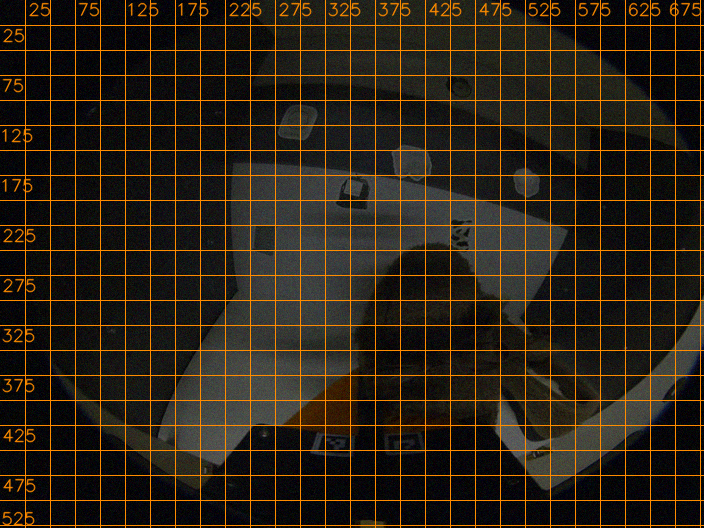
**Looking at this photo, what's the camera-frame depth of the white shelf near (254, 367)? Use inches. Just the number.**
8.4

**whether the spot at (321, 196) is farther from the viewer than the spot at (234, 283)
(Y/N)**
N

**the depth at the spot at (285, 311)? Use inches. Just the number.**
11.8

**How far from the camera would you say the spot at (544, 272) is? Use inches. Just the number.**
11.6

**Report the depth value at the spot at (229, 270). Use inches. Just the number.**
10.9

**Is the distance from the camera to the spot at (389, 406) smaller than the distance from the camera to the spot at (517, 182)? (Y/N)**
Y

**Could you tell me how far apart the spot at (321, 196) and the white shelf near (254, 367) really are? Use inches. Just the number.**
8.7

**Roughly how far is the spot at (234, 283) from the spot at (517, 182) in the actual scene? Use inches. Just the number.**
15.9

